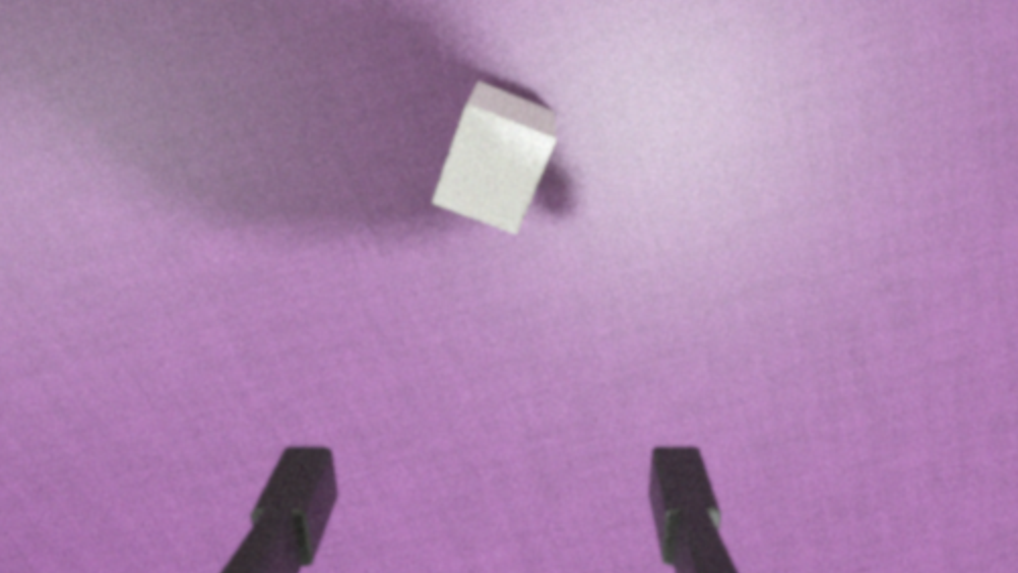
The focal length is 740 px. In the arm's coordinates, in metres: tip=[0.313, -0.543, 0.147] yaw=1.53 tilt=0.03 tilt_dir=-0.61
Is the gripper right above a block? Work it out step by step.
Block: pixel (496, 157)
Going straight down, the gripper lands at: (517, 242)
Offset right in the image ≈ -0.004 m
Offset up in the image ≈ 0.043 m
Image right, in the arm's axes = (cos(yaw), sin(yaw)) = (cos(1.53), sin(1.53)) = (0.041, 0.999)
Image up, in the arm's axes = (-sin(yaw), cos(yaw)) = (-0.999, 0.041)
Move = offset right × image right + offset up × image up = -0.004 × (0.041, 0.999) + 0.043 × (-0.999, 0.041) = (-0.043, -0.002) m
Target = tip + move = (0.313, -0.543) + (-0.043, -0.002) = (0.270, -0.545) m
Length of the move = √((-0.043)² + (-0.002)²) = 0.043 m
Lined up (within 0.02 m)? 0.043 ≥ 0.02, so no
